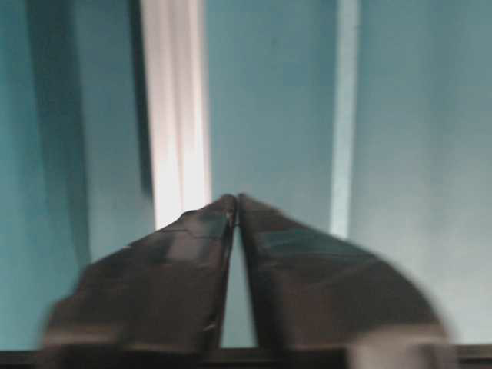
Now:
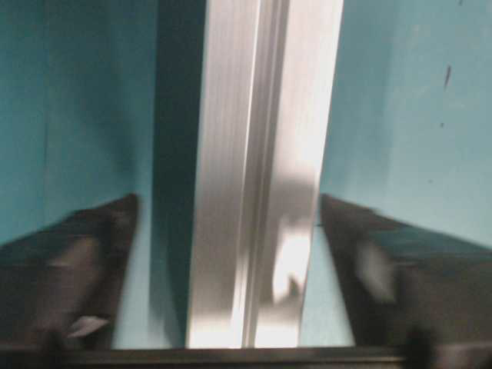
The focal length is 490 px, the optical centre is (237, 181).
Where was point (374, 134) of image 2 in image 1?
[250, 75]
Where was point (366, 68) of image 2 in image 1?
[242, 42]
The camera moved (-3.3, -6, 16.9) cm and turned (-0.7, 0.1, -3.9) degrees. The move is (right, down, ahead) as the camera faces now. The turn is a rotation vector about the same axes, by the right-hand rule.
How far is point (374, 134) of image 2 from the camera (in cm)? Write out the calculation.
In image 1: (250, 75)
Lens distortion: small
Corrected for the turn = (250, 75) rotated by (0.7, -0.1, 3.9) degrees = (257, 70)
Parallax in x = 257 - 374 = -117 px
Pixels from centre = 257 - 237 = 20 px
Depth = (focal length * move right - pixels from centre * move ahead) / parallax = (490 * (-3.3) - 20 * 16.9) / (-117) = (-1617 - 338) / (-117) = -1955 / (-117) = 16.7 cm
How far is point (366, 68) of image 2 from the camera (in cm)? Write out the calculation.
In image 1: (242, 42)
Lens distortion: small
Corrected for the turn = (242, 42) rotated by (0.7, -0.1, 3.9) degrees = (251, 36)
Parallax in x = 251 - 366 = -115 px
Pixels from centre = 251 - 237 = 14 px
Depth = (focal length * move right - pixels from centre * move ahead) / parallax = (490 * (-3.3) - 14 * 16.9) / (-115) = (-1617 - 236.6) / (-115) = -1853.6 / (-115) = 16.1 cm
